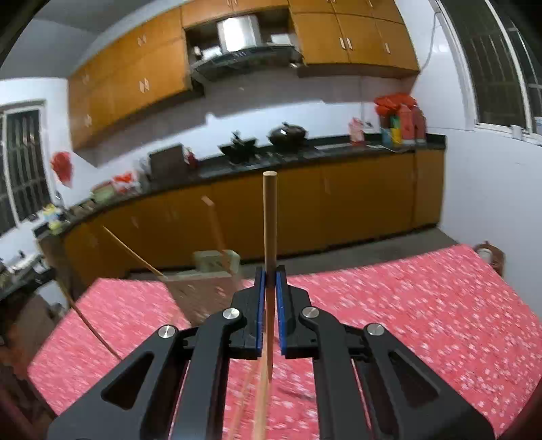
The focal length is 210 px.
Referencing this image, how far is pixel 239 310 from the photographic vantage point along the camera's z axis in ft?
0.259

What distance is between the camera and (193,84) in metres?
1.384

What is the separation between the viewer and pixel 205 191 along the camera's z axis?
56.01 inches

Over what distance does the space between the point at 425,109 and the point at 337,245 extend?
5.089 ft

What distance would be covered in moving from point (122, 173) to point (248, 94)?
1640 millimetres

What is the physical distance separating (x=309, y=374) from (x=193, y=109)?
6.911 feet

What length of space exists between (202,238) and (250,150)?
77.1 centimetres

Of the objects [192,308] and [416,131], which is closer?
[192,308]

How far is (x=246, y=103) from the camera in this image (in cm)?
169.4

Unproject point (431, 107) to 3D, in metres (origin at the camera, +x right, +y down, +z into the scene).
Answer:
(1.425, -1.000, 1.239)

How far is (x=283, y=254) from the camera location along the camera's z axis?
162.0 centimetres

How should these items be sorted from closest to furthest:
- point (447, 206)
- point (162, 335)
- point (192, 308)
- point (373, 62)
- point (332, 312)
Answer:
point (162, 335) → point (192, 308) → point (332, 312) → point (373, 62) → point (447, 206)

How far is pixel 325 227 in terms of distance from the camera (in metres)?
1.525

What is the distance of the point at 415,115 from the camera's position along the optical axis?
4.380 feet

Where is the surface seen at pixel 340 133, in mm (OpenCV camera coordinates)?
(655, -813, 1775)

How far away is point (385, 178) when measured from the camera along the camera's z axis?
4.476 ft

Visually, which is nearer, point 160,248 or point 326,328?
point 326,328
